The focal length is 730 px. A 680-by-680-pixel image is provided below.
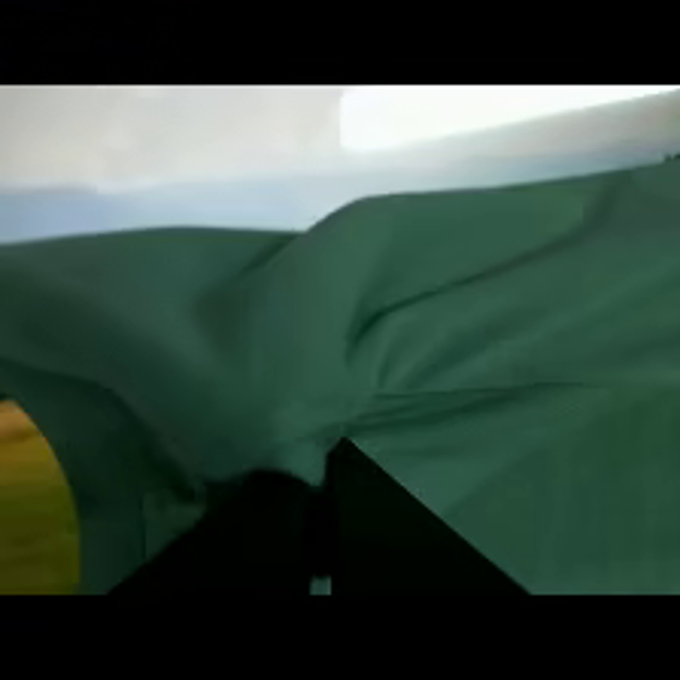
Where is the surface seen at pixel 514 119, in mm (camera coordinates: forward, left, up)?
(245, -66, 78)

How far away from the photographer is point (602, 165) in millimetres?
252

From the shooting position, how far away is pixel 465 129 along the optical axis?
0.244 m

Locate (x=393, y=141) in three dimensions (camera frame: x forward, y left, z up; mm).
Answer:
(243, -25, 70)

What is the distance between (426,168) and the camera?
0.245 meters

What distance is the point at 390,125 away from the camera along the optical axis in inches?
9.52

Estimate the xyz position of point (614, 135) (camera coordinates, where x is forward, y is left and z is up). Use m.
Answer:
(0.248, -0.101, 0.074)

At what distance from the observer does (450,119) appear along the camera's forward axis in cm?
24.3

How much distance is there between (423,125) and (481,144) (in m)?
0.021

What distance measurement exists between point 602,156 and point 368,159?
0.266ft

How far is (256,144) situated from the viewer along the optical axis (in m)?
0.239

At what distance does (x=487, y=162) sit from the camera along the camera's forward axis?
0.810ft

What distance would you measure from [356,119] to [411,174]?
26 mm

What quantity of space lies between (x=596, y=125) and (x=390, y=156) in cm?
7.1

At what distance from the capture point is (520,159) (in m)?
0.248

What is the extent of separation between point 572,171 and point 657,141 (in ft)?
0.100

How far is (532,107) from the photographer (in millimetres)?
245
